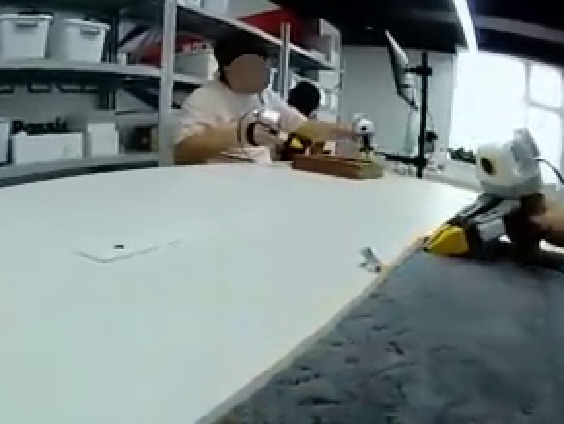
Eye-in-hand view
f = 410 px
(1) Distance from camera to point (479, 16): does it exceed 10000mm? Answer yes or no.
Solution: No
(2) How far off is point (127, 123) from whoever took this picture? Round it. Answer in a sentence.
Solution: Point (127, 123) has a depth from the camera of 292cm.
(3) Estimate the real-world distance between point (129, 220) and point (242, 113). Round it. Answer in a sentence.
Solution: The distance separating point (129, 220) and point (242, 113) is roughly 127cm.
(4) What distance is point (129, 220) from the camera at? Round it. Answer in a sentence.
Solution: Measured from the camera, point (129, 220) is 48cm away.
